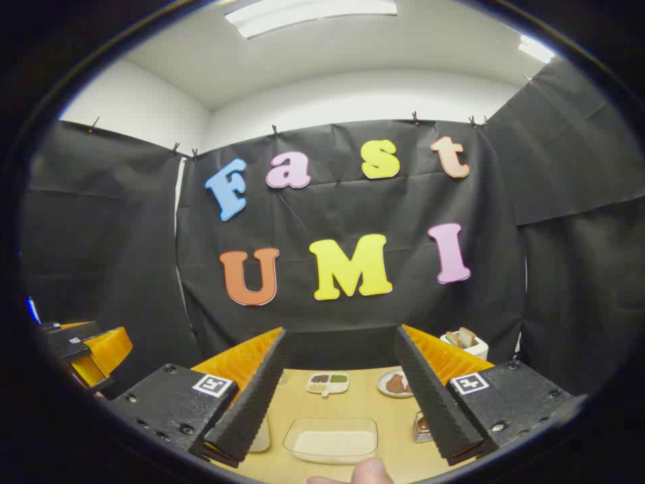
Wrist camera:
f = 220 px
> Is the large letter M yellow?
Yes, it is yellow.
> What's the 3D distance the surface at <355, 318> to the white toaster located at <463, 342>? Use inches.
19.0 inches
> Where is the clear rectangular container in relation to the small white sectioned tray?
The clear rectangular container is in front of the small white sectioned tray, on the nearer side of the table.
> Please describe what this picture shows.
A wide-angle view shows black and orange gripper fingers over a light wooden table holding several containers and food-like items, with colourful letters spelling "Fast UMI" on a black curtain behind it.
